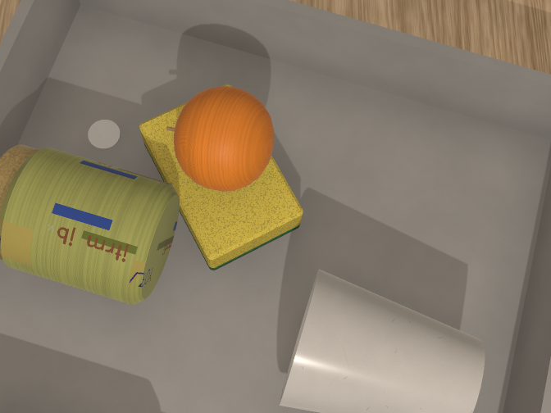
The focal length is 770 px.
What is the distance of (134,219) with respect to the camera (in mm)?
463

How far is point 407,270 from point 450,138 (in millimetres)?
110

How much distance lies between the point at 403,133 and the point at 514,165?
0.283 feet

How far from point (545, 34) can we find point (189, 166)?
323 mm

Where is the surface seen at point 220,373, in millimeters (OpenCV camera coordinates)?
(-37, 113, 517)

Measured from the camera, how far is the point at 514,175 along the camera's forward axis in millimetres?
572

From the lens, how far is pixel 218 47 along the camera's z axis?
59.6 cm

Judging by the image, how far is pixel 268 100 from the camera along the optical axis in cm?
58.4

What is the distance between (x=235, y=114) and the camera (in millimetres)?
470

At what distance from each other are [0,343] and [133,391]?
9.6 cm

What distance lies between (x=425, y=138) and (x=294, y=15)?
0.452 feet

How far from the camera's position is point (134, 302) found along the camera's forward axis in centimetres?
49.1

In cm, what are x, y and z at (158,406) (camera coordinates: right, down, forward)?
(-7.7, 13.3, 50.9)

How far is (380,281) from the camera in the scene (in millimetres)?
542

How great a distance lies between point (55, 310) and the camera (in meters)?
0.526

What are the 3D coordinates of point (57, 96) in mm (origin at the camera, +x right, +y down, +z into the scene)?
(-164, -83, 578)

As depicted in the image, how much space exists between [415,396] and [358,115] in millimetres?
227

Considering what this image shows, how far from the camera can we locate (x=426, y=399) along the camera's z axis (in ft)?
1.462
